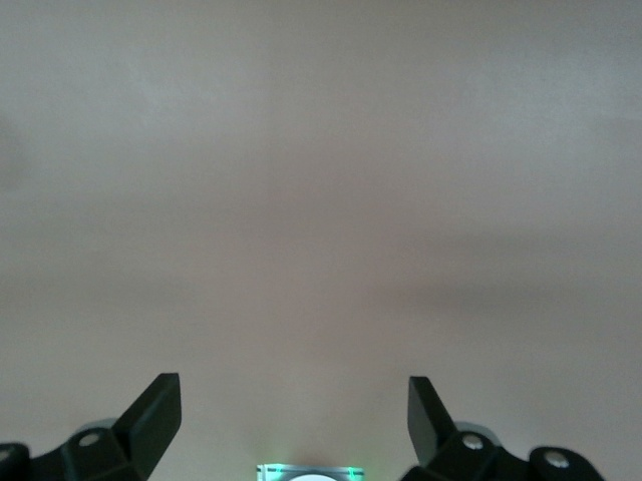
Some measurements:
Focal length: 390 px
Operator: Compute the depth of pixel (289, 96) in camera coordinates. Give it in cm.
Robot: 55.0
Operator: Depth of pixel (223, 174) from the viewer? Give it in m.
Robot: 0.578
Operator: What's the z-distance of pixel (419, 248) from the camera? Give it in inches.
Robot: 23.8
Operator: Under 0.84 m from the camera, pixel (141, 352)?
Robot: yep
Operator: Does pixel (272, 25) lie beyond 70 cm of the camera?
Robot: nope
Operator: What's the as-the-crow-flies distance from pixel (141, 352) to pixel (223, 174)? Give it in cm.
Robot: 33.4
